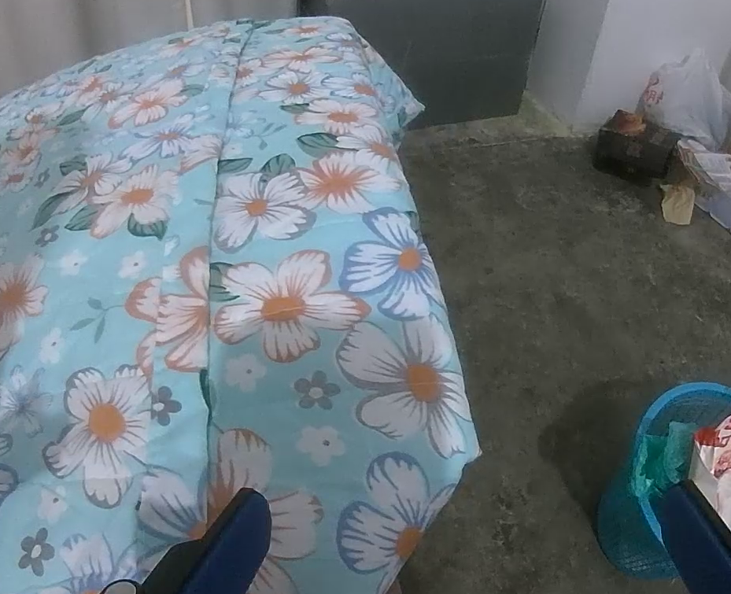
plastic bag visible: yep
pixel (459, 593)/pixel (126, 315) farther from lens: pixel (459, 593)
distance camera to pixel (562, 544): 58.5 centimetres
